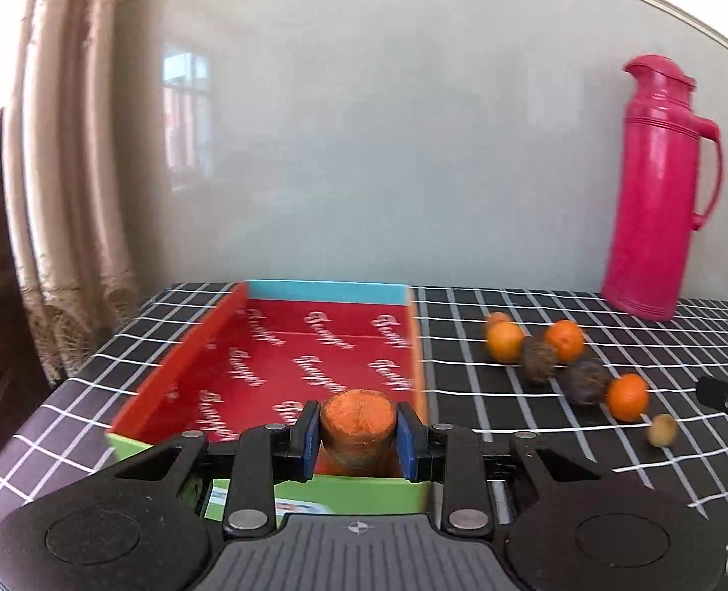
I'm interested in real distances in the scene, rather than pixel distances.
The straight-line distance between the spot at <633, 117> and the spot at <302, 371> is 538 mm.
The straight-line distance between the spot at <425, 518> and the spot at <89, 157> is 621 mm.
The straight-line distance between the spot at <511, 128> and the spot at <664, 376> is 381 mm.
